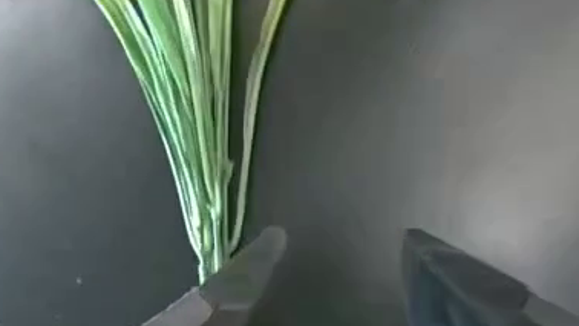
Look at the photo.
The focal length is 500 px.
- How far into the scene is the surface at (360,322), counting from the camera?
- Somewhere near 0.159 m.
- Estimate the distance that separates the surface at (339,66) and the surface at (469,224).
- About 0.069 m apart.
- In this picture, how far from the camera is the surface at (469,224)?
- About 0.161 m.
- How far apart are the surface at (431,121) and the surface at (464,42) in real space, point to point?
- Just about 0.031 m.
